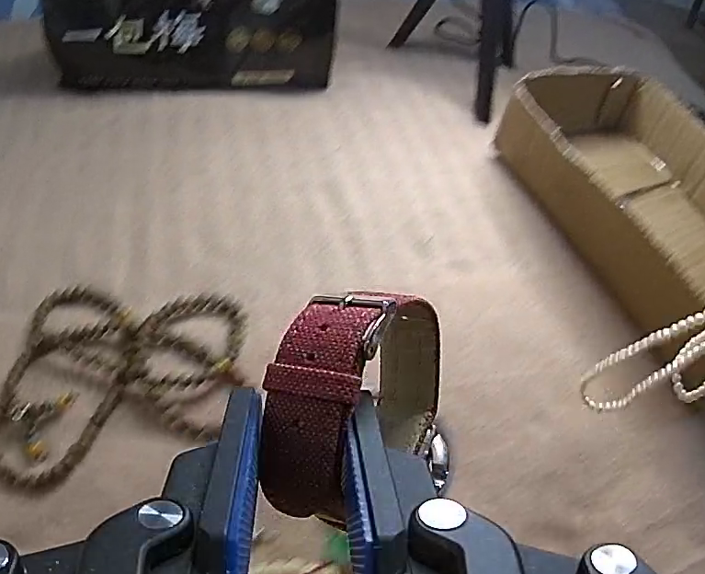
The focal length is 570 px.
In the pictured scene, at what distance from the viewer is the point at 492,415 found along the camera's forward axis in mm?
281

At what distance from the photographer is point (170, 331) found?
0.930 ft

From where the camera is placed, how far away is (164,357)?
0.27 m

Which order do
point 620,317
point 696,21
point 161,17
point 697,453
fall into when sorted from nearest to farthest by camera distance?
point 697,453 < point 620,317 < point 161,17 < point 696,21

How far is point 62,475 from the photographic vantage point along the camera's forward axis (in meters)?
0.23

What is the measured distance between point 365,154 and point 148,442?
0.812ft

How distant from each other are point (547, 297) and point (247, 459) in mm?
283

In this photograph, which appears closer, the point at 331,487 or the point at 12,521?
the point at 331,487

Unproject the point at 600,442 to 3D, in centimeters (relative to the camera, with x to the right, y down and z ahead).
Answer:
(13.5, 8.4, 27.8)

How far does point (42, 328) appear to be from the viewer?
0.27 metres

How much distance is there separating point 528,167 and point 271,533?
0.29m

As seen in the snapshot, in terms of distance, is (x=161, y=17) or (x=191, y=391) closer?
(x=191, y=391)

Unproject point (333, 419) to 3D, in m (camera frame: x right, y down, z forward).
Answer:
(-0.003, 0.024, 0.102)

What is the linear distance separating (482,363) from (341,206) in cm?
13.4

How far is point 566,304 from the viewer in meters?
0.33

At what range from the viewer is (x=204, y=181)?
35.7cm

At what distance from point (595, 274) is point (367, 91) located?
235 millimetres

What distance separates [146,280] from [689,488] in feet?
1.08

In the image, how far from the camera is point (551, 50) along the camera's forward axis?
56.3 cm

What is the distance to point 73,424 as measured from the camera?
0.794 ft

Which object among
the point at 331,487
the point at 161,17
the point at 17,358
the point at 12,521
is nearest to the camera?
the point at 331,487

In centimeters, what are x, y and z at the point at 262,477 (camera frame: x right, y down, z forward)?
(-1.7, 3.7, 10.4)

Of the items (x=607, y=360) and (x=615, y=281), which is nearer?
(x=607, y=360)
